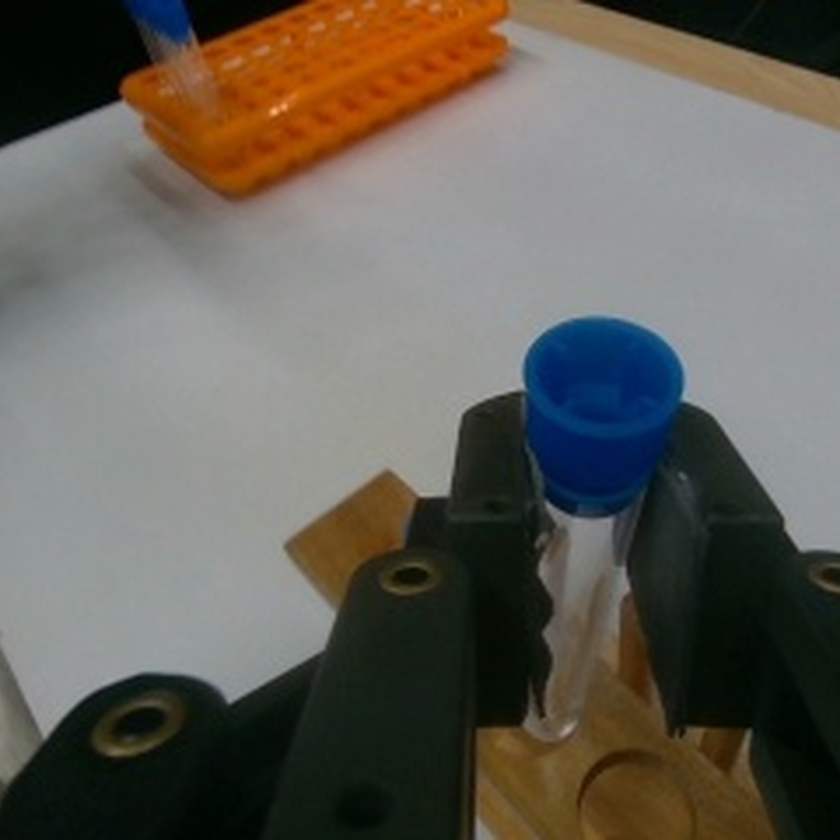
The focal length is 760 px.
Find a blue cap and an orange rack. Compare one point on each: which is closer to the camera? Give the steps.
Blue cap: pixel (603, 372), depth ≈ 8.7 cm
Orange rack: pixel (330, 68), depth ≈ 47.6 cm
Comparison: 8.7 < 47.6
Closer: blue cap
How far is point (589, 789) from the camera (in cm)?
15.1
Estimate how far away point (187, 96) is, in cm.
43.6
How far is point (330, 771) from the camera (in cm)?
5.0
